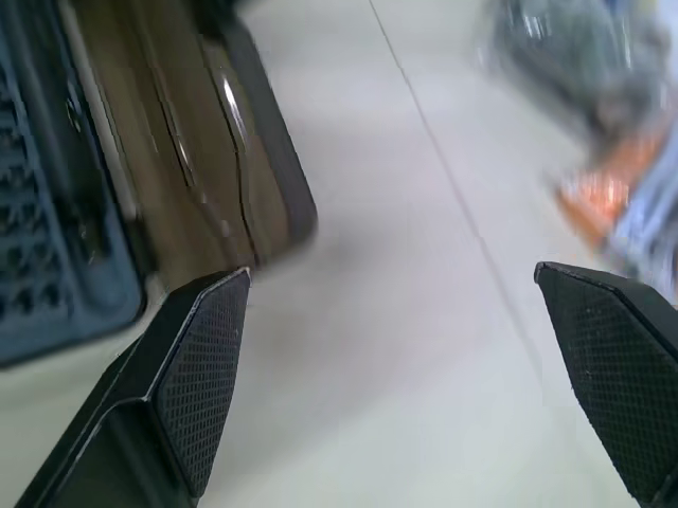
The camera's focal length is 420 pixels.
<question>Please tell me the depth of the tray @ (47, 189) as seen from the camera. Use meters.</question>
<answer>Around 0.166 m.</answer>
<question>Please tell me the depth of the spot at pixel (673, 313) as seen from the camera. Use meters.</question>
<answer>Around 0.067 m.</answer>
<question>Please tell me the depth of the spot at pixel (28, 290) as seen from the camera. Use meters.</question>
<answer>Around 0.153 m.</answer>
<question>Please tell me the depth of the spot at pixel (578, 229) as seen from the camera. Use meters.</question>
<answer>Around 0.353 m.</answer>
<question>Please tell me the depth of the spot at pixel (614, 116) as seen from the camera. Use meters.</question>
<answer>Around 0.398 m.</answer>
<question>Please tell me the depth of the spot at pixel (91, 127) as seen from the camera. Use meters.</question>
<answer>Around 0.184 m.</answer>
